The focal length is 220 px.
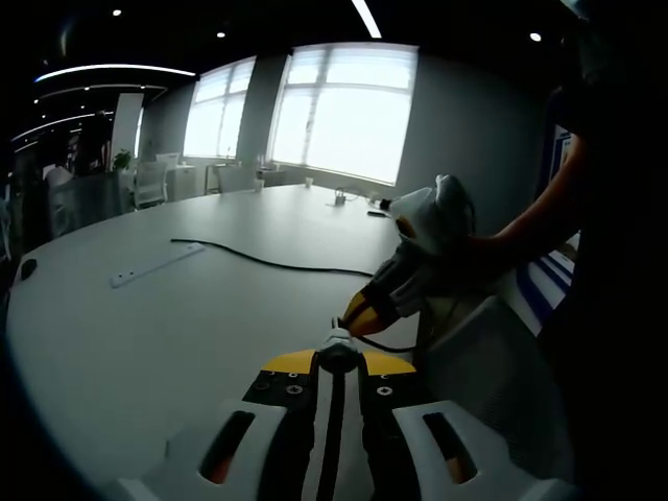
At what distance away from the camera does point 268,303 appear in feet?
1.339

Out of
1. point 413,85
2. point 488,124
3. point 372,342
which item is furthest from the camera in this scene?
point 413,85

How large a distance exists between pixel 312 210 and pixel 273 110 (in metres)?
2.464

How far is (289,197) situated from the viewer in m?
1.401

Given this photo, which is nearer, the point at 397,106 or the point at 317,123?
the point at 397,106

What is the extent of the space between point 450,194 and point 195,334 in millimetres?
397

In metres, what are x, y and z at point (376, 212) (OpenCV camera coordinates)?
(0.258, -0.276, 1.454)

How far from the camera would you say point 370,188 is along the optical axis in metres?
2.440

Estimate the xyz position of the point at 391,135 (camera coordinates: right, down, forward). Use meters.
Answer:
(0.616, -1.349, 2.213)

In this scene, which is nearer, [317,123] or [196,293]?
[196,293]

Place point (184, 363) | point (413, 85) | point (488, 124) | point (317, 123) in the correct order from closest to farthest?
point (184, 363)
point (488, 124)
point (413, 85)
point (317, 123)

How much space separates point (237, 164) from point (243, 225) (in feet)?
9.777

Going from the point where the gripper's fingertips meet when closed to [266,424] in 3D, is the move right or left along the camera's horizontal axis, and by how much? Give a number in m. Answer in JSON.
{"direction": "left", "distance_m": 0.025}

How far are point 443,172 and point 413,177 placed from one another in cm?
33.2

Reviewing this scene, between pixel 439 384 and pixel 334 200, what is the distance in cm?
141.6

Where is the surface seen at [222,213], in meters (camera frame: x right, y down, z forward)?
(-0.505, -0.175, 0.867)

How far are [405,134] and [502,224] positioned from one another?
145.1 centimetres

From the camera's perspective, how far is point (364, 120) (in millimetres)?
2279

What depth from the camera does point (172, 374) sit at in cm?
20.5

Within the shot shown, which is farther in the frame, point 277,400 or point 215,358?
point 215,358

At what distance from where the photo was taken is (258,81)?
2.556 m

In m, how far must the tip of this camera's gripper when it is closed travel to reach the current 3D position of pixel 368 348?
0.256

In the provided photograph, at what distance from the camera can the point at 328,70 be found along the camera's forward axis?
220.8cm

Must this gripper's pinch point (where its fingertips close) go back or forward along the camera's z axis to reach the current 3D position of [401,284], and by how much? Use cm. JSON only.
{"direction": "forward", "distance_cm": 14.1}

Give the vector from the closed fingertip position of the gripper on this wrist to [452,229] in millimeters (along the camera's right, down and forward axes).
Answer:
(107, -82, 76)

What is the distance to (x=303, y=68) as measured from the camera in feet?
7.598

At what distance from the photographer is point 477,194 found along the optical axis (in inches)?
76.33
